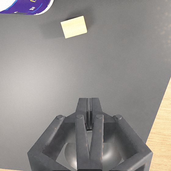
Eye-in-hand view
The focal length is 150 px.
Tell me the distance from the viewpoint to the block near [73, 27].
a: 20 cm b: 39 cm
a
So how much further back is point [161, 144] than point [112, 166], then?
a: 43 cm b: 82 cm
b
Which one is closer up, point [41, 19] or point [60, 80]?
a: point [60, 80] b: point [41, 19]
b
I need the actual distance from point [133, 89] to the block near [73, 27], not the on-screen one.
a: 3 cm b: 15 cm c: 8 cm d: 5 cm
b
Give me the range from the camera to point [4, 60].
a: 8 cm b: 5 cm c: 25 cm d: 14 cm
c
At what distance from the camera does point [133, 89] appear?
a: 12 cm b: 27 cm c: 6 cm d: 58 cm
b
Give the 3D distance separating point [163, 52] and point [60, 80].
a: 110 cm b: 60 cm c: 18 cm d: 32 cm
c
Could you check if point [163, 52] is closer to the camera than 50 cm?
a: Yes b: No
a
